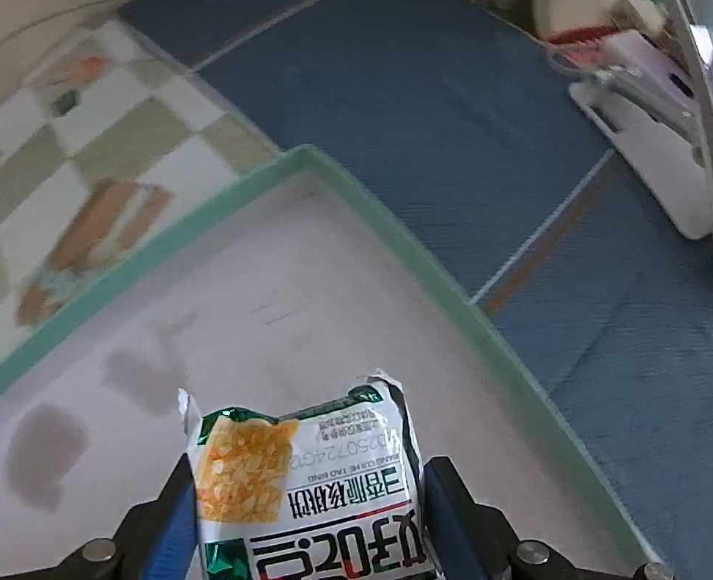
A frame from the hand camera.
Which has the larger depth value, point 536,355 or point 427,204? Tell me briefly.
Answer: Point 427,204 sits farther back.
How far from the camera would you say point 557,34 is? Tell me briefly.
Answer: Close to 9.9 inches.
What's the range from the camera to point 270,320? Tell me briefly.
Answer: Depth: 7.0 inches.
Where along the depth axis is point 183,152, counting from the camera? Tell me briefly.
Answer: The depth is 8.7 inches.
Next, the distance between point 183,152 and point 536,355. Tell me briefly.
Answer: Roughly 7.8 inches in a straight line.
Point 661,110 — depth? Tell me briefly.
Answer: That's 7.5 inches.
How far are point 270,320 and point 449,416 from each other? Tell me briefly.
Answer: Estimated: 3.1 inches.
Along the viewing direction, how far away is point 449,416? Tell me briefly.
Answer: Maybe 6.2 inches.
